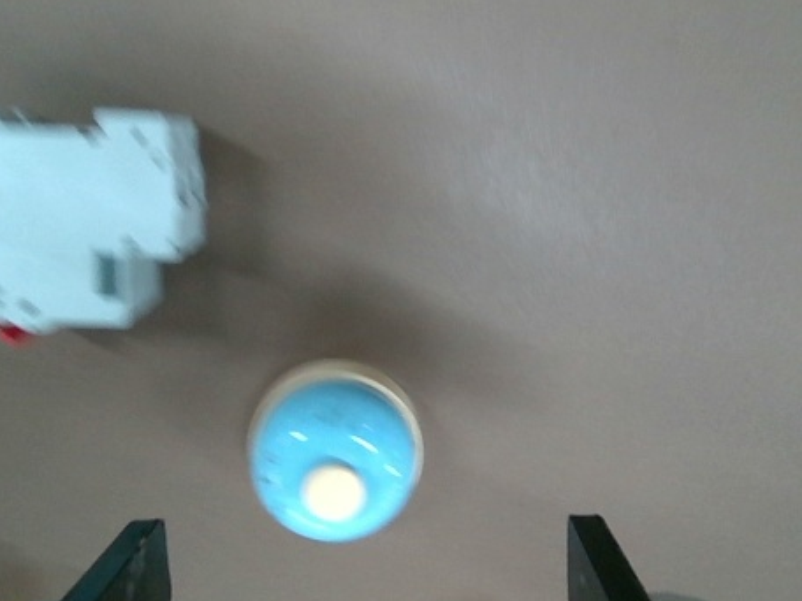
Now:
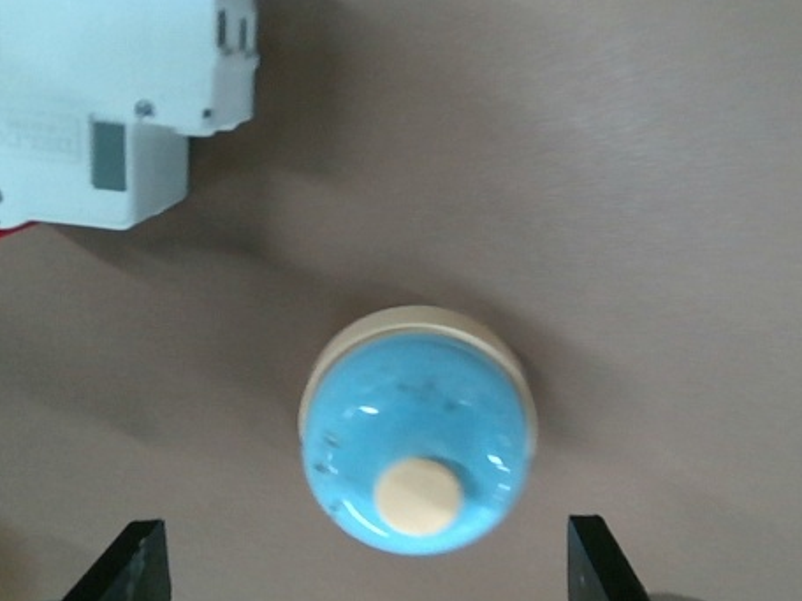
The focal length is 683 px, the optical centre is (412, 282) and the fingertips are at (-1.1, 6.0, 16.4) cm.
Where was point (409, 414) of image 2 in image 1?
[325, 436]
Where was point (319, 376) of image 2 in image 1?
[262, 416]
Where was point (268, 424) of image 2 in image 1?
[225, 455]
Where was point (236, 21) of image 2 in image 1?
[191, 184]
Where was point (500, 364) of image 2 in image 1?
[390, 397]
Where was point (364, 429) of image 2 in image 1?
[294, 449]
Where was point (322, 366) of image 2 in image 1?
[264, 409]
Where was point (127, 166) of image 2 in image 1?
[121, 282]
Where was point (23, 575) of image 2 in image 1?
[35, 596]
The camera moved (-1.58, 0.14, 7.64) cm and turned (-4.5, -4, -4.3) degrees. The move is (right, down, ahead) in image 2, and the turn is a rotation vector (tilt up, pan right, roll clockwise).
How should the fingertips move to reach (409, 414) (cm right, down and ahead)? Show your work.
In image 1: (325, 436)
Lens distortion: small
Corrected for the turn = (325, 436) rotated by (4.5, 4, 4.3) degrees = (365, 375)
Shift in x = 365 - 409 = -44 px
Pixels from centre = 365 - 412 = -47 px
Depth = (focal length * move right - pixels from centre * move ahead) / shift = (683 * (-1.58) - (-47) * 7.64) / (-44) = (-1079.14 - (-359.08)) / (-44) = -720.06 / (-44) = 16.4 cm
Right of the camera = (x - centre x) * depth / focal length = (409 - 412) * 16.4 / 683 = -0.1 cm
Down from the camera = (y - centre y) * depth / focal length = (414 - 282) * 16.4 / 683 = 3.2 cm
Offset = (right, down, depth) - fingertips = (-0.1, 3.2, 16.4) - (-1.1, 6.0, 16.4) = (1.0, -2.8, 0.0) cm
Between the fingers? no
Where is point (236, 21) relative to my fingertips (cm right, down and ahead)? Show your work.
In image 1: (191, 184)
Lens distortion: small
Corrected for the turn = (191, 184) rotated by (4.5, 4, 4.3) degrees = (250, 116)
Shift in y = 116 - 21 = 95 px
Pixels from centre = 116 - 282 = -166 px
Depth = (focal length * move down - pixels from centre * move ahead) / shift = (683 * 0.14 - (-166) * 7.64) / 95 = (95.62 - (-1268.24)) / 95 = 1363.86 / 95 = 14.4 cm
Right of the camera = (x - centre x) * depth / focal length = (236 - 412) * 14.4 / 683 = -3.7 cm
Down from the camera = (y - centre y) * depth / focal length = (21 - 282) * 14.4 / 683 = -5.5 cm
Offset = (right, down, depth) - fingertips = (-3.7, -5.5, 14.4) - (-1.1, 6.0, 16.4) = (-2.6, -11.5, -2.0) cm
Between the fingers? no
